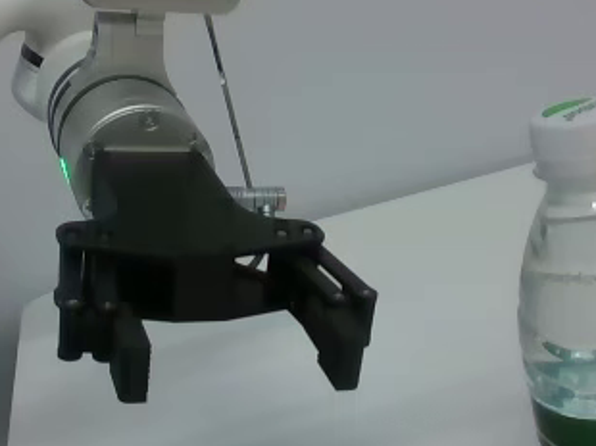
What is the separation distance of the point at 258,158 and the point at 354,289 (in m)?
0.523

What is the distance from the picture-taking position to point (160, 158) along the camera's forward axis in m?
0.443

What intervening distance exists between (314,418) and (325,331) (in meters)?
0.211

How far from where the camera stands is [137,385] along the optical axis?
1.214ft

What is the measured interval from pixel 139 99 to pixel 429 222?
0.432 metres

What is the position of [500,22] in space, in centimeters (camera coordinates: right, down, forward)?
(15.9, -15.7, 92.4)

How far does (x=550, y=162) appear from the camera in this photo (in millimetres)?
373

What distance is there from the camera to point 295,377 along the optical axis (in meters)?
0.668

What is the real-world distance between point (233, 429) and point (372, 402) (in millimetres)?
75

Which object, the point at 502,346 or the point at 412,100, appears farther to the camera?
the point at 412,100

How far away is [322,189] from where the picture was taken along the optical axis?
3.085 ft

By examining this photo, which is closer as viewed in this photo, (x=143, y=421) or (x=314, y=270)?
(x=314, y=270)

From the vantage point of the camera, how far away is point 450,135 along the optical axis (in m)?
0.946

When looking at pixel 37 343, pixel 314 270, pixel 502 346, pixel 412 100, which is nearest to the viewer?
pixel 314 270

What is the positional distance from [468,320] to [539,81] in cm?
31.9

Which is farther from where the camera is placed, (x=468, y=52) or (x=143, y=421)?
(x=468, y=52)

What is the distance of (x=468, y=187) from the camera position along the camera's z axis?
935 millimetres

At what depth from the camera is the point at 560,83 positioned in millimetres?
949

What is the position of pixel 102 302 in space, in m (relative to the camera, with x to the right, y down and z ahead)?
(-0.065, 0.026, 0.383)

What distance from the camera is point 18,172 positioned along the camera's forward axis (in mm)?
888

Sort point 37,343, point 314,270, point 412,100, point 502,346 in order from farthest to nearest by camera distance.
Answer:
point 412,100 → point 37,343 → point 502,346 → point 314,270

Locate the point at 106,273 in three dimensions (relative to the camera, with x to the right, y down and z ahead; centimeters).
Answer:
(-6.5, 1.7, 39.6)

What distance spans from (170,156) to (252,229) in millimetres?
54
